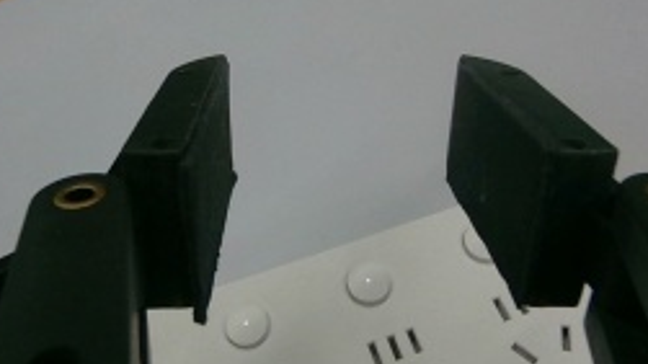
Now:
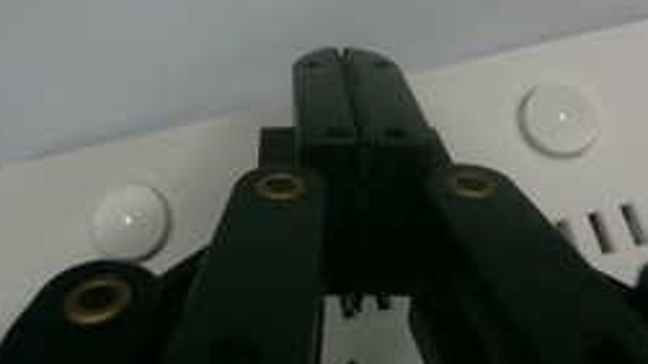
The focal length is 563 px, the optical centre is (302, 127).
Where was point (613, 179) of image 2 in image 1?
[402, 315]
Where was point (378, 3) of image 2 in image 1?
[288, 223]
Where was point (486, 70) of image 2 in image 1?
[328, 258]
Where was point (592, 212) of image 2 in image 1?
[390, 336]
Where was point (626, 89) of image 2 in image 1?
[409, 260]
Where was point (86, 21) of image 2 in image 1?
hidden
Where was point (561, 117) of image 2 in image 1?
[370, 280]
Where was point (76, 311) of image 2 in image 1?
on the gripper
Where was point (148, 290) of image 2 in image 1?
on the gripper
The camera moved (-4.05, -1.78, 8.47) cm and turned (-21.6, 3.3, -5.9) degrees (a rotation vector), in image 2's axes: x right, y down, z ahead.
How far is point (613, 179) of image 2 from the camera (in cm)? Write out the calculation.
In image 1: (402, 315)
Lens distortion: small
With the camera's turn undone = (402, 315) rotated by (21.6, -3.3, 5.9) degrees = (356, 103)
Shift in x = 356 - 613 = -257 px
Pixels from centre = 356 - 302 = 54 px
Depth = (focal length * move right - pixels from centre * move ahead) / shift = (563 * (-4.05) - 54 * 8.47) / (-257) = (-2280.15 - 457.38) / (-257) = -2737.53 / (-257) = 10.7 cm
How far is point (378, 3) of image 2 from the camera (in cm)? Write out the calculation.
In image 1: (288, 223)
Lens distortion: small
With the camera's turn undone = (288, 223) rotated by (21.6, -3.3, 5.9) degrees = (256, 5)
Shift in x = 256 - 378 = -122 px
Pixels from centre = 256 - 302 = -46 px
Depth = (focal length * move right - pixels from centre * move ahead) / shift = (563 * (-4.05) - (-46) * 8.47) / (-122) = (-2280.15 - (-389.62)) / (-122) = -1890.53 / (-122) = 15.5 cm
